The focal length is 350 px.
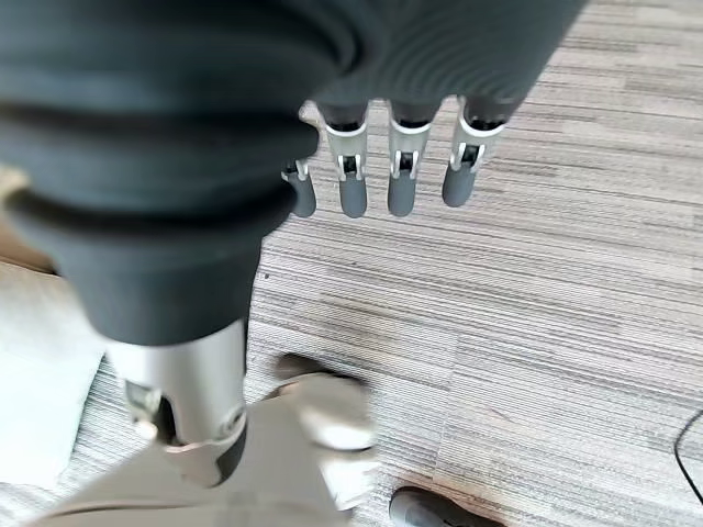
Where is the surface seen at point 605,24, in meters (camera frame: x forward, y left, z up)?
(0.619, -0.487, 0.459)

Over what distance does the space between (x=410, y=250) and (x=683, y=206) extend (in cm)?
43.0

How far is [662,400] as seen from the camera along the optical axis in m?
0.506

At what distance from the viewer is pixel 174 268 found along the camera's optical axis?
0.062 meters

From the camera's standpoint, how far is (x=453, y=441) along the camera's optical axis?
1.777 ft

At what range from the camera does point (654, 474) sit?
0.491m

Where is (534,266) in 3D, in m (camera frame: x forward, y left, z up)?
(0.568, -0.324, 0.021)

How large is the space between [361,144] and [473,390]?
0.507 m

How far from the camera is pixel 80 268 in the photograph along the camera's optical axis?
0.061 m

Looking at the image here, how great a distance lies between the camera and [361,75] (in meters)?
0.070

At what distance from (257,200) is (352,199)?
0.465ft

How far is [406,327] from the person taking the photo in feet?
1.910

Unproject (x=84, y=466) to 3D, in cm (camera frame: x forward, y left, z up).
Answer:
(61.9, 45.0, -33.4)

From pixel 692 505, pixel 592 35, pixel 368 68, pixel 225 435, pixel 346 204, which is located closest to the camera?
pixel 368 68

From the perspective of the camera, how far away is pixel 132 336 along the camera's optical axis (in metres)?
0.071

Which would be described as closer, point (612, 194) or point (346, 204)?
point (346, 204)

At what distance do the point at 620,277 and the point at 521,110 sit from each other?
0.328 m

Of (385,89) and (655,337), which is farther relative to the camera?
(655,337)

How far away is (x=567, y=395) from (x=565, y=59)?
58.0 centimetres

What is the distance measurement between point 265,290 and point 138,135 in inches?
23.49

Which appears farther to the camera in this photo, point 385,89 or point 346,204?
point 346,204

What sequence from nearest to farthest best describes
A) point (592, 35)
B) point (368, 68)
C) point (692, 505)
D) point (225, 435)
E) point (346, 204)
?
point (368, 68), point (225, 435), point (346, 204), point (692, 505), point (592, 35)

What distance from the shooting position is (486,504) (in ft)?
1.706
